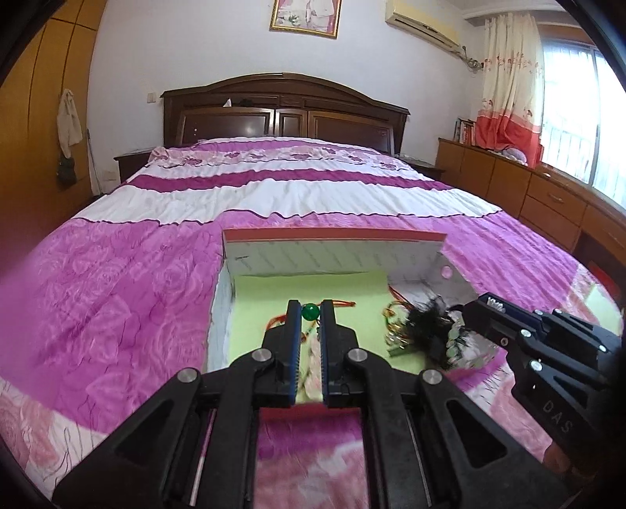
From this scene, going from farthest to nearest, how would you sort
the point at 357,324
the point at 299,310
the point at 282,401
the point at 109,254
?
the point at 109,254
the point at 357,324
the point at 299,310
the point at 282,401

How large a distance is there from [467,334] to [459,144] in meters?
2.28

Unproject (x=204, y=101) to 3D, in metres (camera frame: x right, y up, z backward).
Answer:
(-0.797, 1.130, -1.454)

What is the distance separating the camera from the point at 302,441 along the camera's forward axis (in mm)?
137

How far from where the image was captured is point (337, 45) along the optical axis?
142.4 cm

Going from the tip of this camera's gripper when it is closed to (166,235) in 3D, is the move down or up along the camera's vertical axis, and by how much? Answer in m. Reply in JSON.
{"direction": "up", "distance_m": 0.060}

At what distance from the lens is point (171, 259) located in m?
0.29

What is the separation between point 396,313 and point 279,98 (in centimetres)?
182.8

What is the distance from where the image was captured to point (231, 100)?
1.50 m

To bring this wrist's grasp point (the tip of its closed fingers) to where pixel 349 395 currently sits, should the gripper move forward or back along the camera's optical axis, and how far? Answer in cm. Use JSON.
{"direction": "back", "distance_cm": 6.6}

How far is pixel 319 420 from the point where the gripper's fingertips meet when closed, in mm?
101

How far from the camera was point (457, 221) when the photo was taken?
0.57 m

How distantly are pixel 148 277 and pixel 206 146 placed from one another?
1.22m

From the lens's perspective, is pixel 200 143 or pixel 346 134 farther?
pixel 346 134

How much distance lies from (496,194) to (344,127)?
4.312 ft

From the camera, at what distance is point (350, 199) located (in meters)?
0.62

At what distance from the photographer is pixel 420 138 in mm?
1964

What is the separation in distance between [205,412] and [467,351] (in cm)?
18.6

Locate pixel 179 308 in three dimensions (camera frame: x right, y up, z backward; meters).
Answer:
(-0.144, -0.065, -0.233)

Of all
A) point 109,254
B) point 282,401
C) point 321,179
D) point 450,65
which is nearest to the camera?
point 282,401

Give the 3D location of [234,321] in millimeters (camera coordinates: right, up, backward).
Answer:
(-80, -75, -238)

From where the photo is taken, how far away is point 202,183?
72.5 cm

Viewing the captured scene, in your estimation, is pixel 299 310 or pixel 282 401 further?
pixel 299 310

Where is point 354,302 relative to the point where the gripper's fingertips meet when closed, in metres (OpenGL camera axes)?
(0.053, -0.026, -0.143)

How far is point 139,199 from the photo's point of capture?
539mm

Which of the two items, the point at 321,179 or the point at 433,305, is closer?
the point at 433,305

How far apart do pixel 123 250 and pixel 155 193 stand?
373 mm
